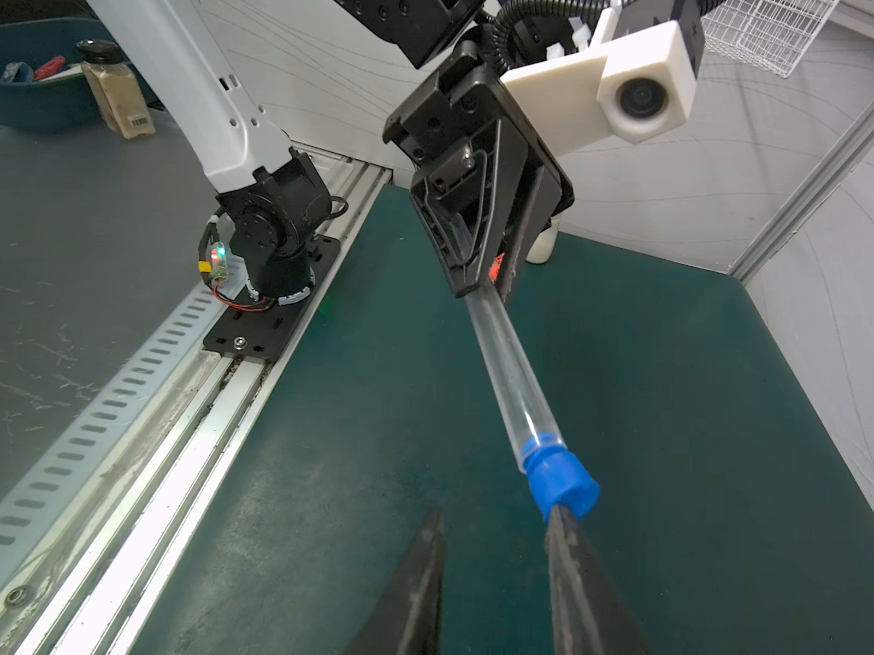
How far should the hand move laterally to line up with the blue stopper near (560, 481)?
1.7cm right.

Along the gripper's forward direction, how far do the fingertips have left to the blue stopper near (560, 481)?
0.5cm.

